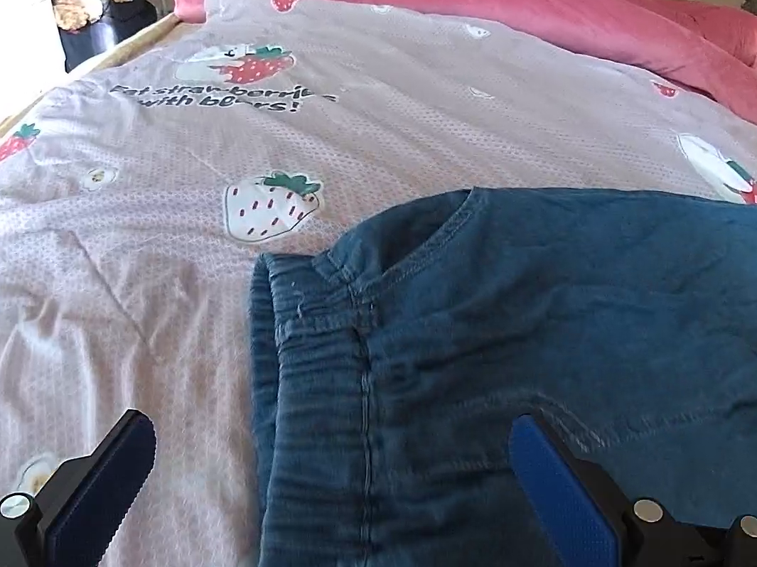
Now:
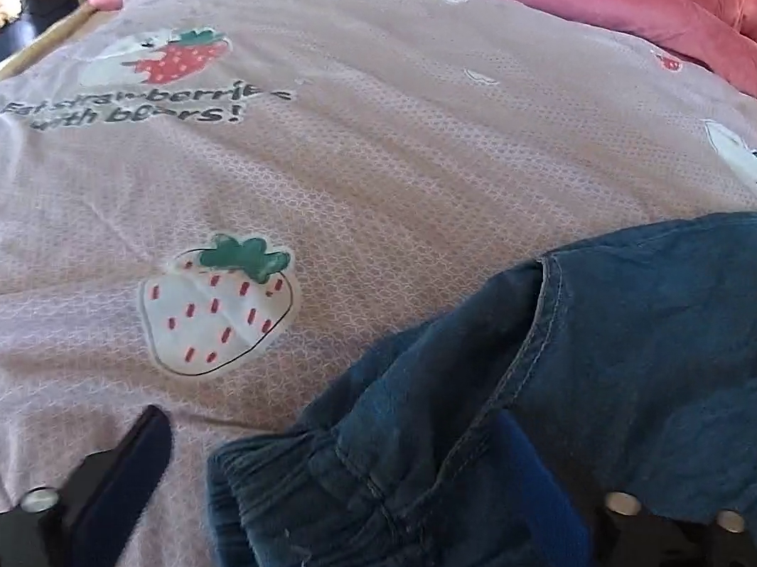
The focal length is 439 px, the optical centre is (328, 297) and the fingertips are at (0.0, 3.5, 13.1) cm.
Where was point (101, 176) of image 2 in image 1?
[198, 136]
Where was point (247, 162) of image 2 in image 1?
[300, 134]
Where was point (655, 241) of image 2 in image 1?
[582, 196]
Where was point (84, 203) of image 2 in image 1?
[186, 150]
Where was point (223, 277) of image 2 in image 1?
[277, 189]
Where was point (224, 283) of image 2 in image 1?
[278, 191]
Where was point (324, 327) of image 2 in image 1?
[335, 220]
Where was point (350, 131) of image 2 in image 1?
[371, 122]
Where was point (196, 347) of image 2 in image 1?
[255, 227]
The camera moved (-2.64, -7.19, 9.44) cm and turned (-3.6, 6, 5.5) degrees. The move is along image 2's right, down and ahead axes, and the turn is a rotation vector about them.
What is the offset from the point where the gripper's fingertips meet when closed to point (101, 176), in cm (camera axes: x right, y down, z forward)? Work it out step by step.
Match in image 1: (198, 136)
Lens distortion: large, but it mostly cancels out here
Without the rotation = (198, 136) rotated by (3.6, -6, -5.5) degrees = (125, 113)
Parallax in y = 113 - 176 = -63 px
Pixels from centre = 113 - 297 = -184 px
Depth = (focal length * move down - pixels from centre * move ahead) / parallax = (439 * (-7.19) - (-184) * 9.44) / (-63) = (-3156.41 - (-1736.96)) / (-63) = -1419.45 / (-63) = 22.5 cm
Right of the camera ≈ -13.3 cm
Down from the camera ≈ -7.1 cm
Offset = (right, down, depth) - fingertips = (-13.3, -7.1, 22.5) - (0.0, 3.5, 13.1) = (-13.3, -10.6, 9.4) cm
Would the fingertips close on that exact spot? no
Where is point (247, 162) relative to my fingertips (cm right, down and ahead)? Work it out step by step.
Match in image 1: (300, 134)
Lens distortion: too large to triangulate
Depth by eye ≈ 22.0 cm
Right of the camera ≈ -4.3 cm
Down from the camera ≈ -7.1 cm
Offset = (right, down, depth) - fingertips = (-4.3, -7.1, 22.0) - (0.0, 3.5, 13.1) = (-4.3, -10.6, 8.9) cm
Would the fingertips close on that exact spot? no
